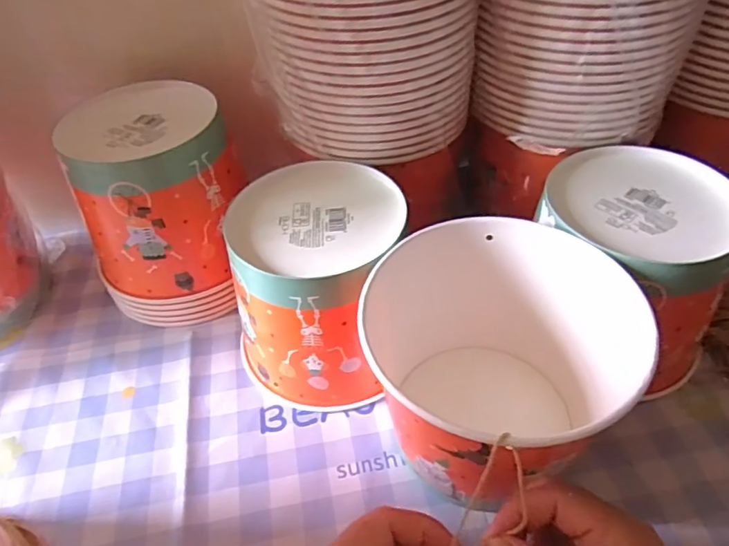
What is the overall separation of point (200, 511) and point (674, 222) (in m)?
0.383

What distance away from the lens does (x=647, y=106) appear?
1.298ft

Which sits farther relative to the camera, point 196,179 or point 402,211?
point 196,179

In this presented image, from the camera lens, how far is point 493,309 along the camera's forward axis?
0.391m

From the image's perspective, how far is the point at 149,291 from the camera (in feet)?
1.504

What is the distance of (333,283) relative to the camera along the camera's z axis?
345 mm

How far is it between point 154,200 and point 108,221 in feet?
0.171

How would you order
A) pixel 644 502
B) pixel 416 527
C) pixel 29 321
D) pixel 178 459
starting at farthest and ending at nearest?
pixel 29 321
pixel 178 459
pixel 644 502
pixel 416 527

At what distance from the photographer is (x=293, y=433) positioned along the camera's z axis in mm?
401

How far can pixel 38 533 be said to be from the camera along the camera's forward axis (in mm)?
356

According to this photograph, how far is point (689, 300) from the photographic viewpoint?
13.70 inches

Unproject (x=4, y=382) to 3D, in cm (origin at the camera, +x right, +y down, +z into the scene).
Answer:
(-31.0, 9.4, 45.0)

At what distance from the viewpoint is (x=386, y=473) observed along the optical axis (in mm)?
375

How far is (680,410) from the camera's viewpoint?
1.306ft

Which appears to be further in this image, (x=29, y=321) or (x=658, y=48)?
(x=29, y=321)

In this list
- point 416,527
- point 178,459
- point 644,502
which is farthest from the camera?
point 178,459

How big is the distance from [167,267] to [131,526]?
0.654ft

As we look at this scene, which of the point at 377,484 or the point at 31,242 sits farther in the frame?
the point at 31,242

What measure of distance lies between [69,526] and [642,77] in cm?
51.0

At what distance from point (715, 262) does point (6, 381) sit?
0.555m

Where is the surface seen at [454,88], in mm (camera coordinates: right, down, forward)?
(69, -142, 400)

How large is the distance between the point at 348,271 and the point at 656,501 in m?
0.256

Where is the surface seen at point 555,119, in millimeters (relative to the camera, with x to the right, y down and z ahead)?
(145, -117, 396)
